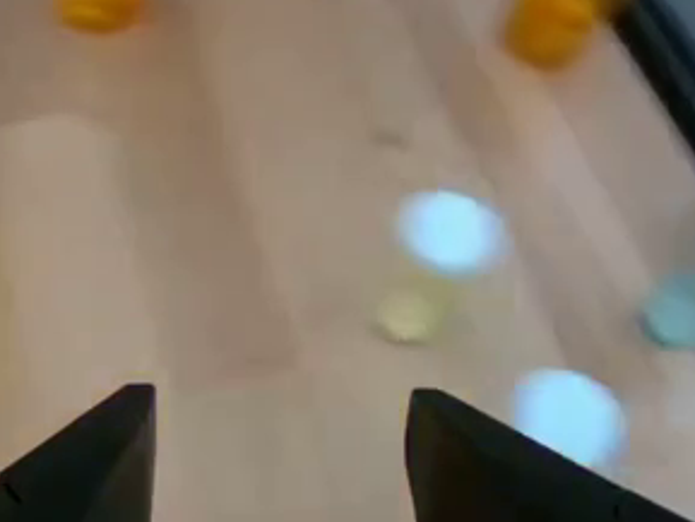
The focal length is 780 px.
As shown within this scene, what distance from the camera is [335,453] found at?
10.42 inches

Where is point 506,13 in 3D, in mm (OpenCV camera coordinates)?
(69, -111, 372)

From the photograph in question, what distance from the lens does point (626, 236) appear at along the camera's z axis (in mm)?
330

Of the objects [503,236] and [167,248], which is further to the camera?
[503,236]

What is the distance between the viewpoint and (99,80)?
0.325 m

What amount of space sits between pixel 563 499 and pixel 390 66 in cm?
30.1

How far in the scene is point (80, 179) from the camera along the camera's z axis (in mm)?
300

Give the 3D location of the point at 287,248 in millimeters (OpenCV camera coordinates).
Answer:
(-24, -4, 300)

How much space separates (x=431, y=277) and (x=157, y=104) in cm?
15.1

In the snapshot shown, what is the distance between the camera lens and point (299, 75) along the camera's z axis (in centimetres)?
34.4

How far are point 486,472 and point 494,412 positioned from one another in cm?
20.7

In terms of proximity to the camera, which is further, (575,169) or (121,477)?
(575,169)

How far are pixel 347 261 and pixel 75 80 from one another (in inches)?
5.54

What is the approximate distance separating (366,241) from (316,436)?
0.265 feet

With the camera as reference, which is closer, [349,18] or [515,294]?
[515,294]

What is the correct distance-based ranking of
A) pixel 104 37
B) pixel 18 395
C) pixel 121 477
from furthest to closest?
pixel 104 37
pixel 18 395
pixel 121 477

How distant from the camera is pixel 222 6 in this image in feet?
1.173

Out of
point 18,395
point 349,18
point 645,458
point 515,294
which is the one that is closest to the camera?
point 18,395

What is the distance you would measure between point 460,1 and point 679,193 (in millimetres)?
130

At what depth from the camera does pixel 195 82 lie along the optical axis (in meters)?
0.333

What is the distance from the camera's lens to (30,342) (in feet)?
0.862

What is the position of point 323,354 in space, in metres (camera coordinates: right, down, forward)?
(-0.010, 0.034, 0.281)

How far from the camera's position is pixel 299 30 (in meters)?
0.357
